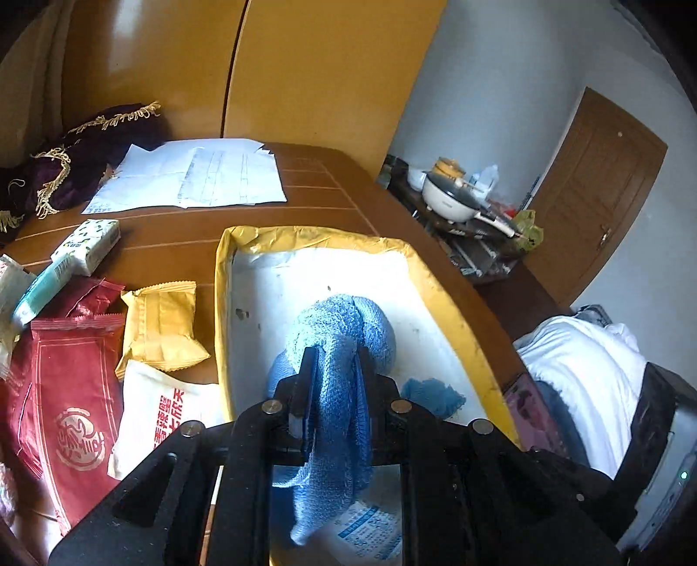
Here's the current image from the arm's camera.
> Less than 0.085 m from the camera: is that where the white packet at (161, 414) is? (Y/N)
N
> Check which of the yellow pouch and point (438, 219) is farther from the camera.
point (438, 219)
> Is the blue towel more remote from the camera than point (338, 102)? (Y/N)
N
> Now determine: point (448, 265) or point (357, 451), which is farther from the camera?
point (448, 265)
